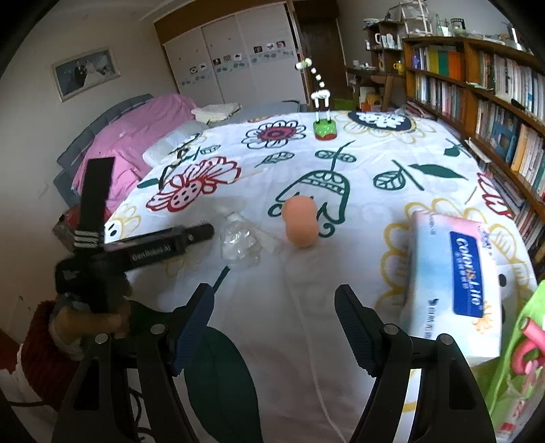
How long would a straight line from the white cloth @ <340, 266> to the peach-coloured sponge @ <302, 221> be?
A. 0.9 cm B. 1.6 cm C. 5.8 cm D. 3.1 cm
C
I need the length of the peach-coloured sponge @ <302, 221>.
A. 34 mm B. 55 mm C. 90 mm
B
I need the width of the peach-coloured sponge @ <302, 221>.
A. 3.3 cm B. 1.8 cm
A
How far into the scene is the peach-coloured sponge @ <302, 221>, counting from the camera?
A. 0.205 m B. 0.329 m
A
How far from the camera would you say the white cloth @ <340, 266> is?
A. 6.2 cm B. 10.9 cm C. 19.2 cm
C
